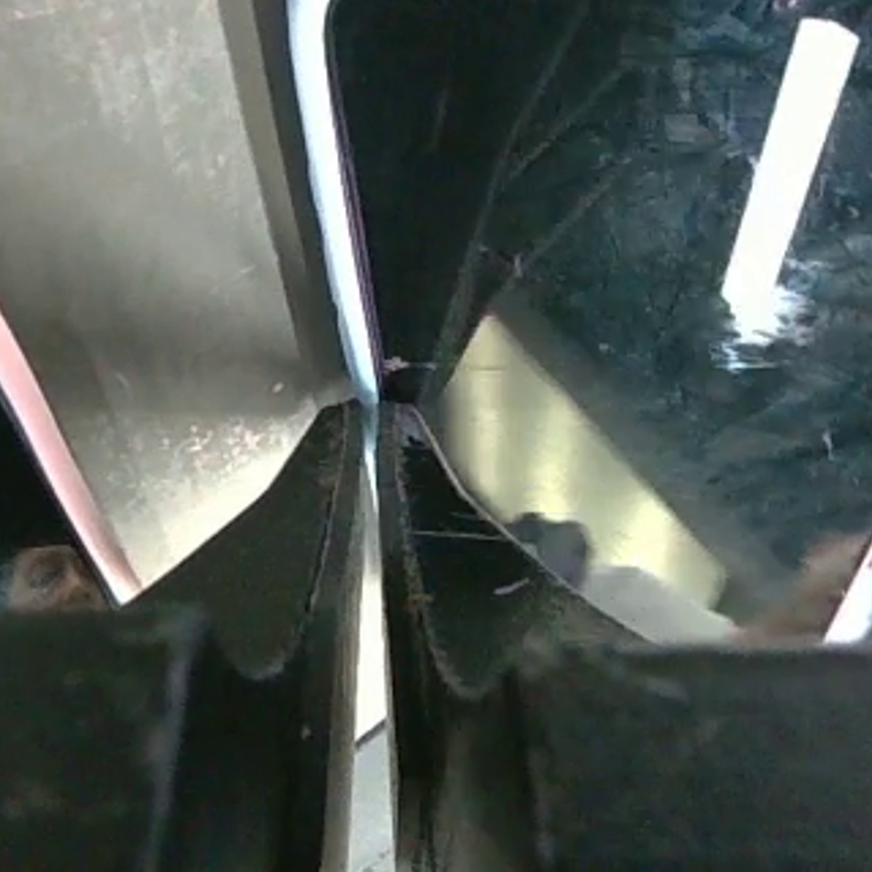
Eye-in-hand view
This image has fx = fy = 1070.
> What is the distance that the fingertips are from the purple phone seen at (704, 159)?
6.1 cm
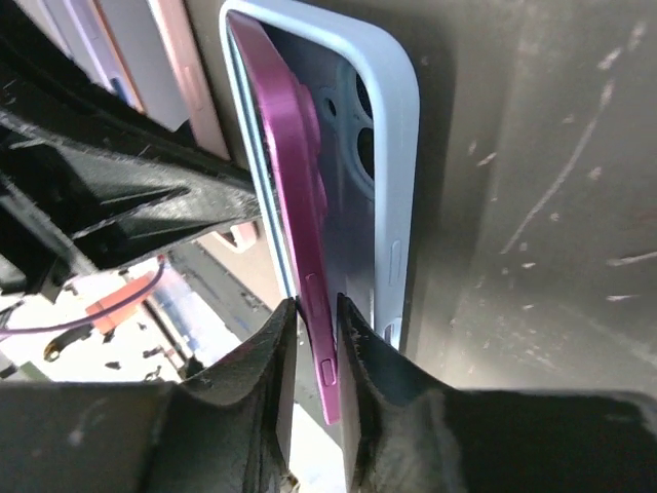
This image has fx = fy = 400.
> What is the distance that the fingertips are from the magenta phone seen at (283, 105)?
8.2 cm
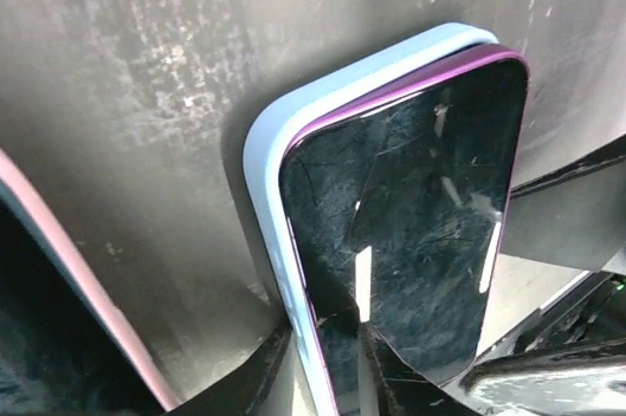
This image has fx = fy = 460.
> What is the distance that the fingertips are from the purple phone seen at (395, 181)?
5.8 cm
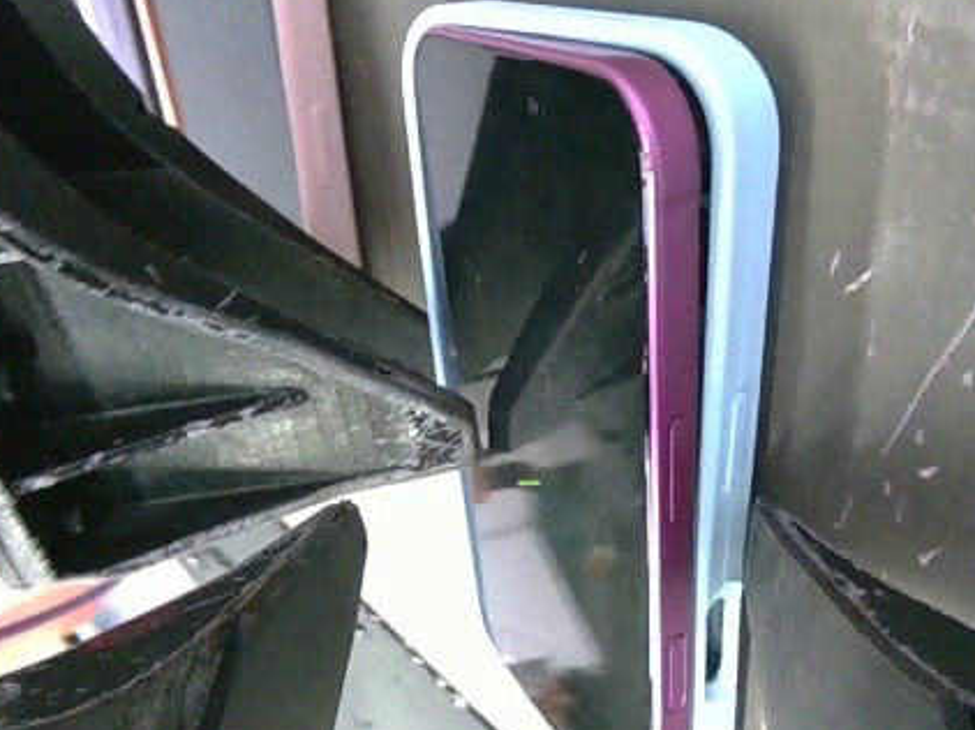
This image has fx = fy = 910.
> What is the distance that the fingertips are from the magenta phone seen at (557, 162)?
5.8 cm
